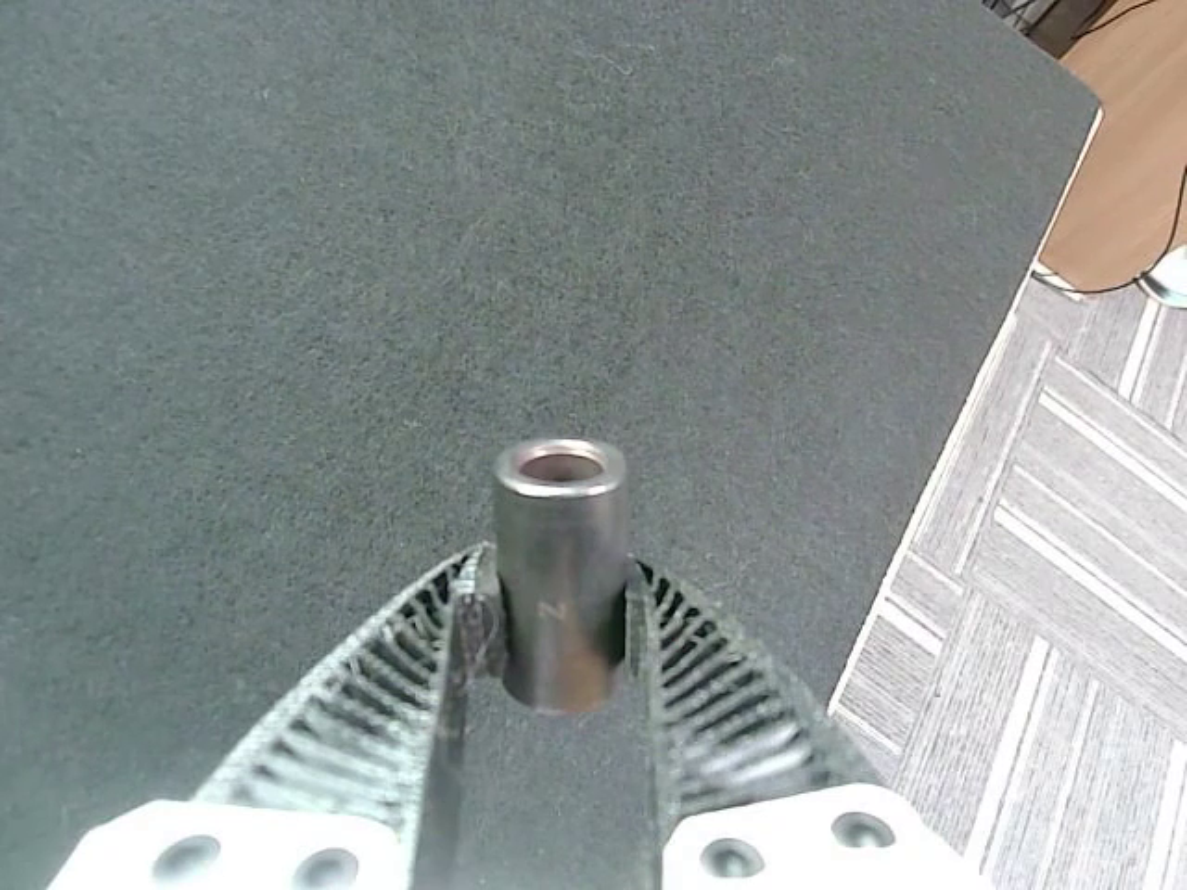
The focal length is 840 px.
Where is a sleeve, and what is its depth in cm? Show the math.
Pixel: (559, 497)
Edge pixels: (499, 577), (627, 572)
Size in pixels = sqrt((627 - 499)^2 + (577 - 572)^2) = 128 px
True size ≈ 1.8 cm
Depth = focal length * true size / size in pixels = 840 * 1.8 / 128 = 11.8 cm
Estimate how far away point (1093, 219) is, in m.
1.097
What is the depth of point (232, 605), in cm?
19.2
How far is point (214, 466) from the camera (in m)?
0.202
